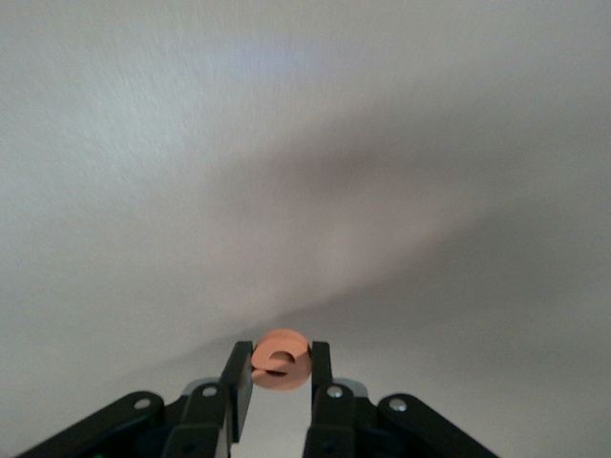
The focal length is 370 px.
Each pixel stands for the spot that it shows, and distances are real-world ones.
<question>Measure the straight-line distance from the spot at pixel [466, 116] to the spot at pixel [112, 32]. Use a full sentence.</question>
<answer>A string stretched from the spot at pixel [466, 116] to the spot at pixel [112, 32] would measure 15.3 centimetres.</answer>
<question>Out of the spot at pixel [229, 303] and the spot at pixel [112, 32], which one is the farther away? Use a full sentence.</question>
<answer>Between the spot at pixel [229, 303] and the spot at pixel [112, 32], the more distant from the lens is the spot at pixel [229, 303].</answer>
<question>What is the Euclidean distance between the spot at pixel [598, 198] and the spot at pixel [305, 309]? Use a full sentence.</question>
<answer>Measured in 3D, the distance from the spot at pixel [598, 198] to the spot at pixel [305, 309] is 14.7 centimetres.</answer>
